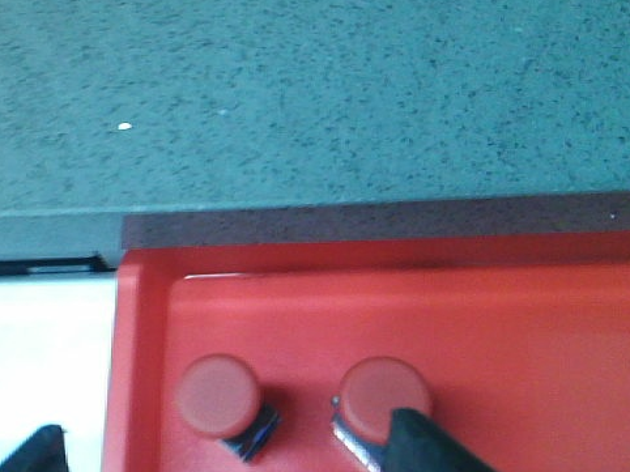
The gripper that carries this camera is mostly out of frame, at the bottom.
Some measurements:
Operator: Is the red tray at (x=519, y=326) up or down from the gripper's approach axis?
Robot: To aim directly at the red tray at (x=519, y=326), the end effector must shift, in its own frame, down.
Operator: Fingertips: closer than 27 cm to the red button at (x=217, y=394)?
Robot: Yes.
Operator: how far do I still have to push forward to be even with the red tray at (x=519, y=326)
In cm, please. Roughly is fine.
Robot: 22 cm in the pointing direction.
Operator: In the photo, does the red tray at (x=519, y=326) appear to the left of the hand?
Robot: No.
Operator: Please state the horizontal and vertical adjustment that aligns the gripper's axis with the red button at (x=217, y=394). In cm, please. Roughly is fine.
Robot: It's 1 cm to the left and 7 cm down in the gripper's frame.
